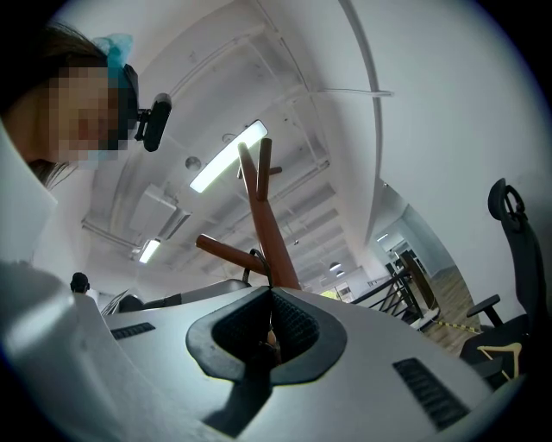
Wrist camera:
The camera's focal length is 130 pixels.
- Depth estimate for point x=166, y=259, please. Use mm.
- About 3363 mm.
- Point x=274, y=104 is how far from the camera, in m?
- About 1.513 m.
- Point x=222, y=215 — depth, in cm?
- About 292.1 cm.
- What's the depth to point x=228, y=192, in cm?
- About 251.1 cm.
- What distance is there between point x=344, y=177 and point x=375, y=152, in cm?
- About 123.4 cm.
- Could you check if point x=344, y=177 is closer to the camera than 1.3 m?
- No.
